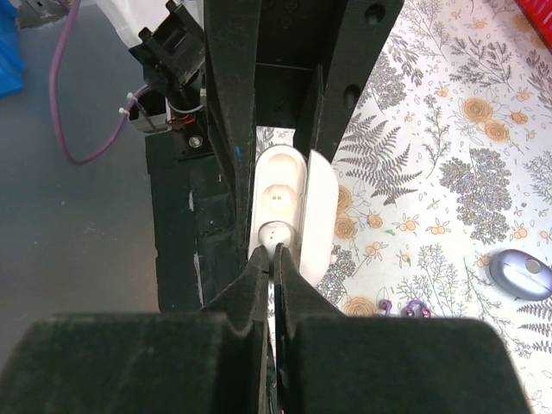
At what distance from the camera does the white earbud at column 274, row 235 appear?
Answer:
I'd estimate 14.9 centimeters.
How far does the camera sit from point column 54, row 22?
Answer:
Somewhere near 61.5 centimeters.
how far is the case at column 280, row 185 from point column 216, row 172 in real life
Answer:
roughly 33.6 centimeters
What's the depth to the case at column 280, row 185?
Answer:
It's about 15.7 centimeters away.
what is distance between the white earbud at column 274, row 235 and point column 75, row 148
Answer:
Straight line: 49.0 centimeters.
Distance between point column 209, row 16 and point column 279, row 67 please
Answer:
Approximately 5.0 centimeters.
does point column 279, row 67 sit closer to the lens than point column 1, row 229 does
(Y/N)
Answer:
Y.
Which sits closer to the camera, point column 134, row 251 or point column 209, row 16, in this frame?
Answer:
Point column 209, row 16.
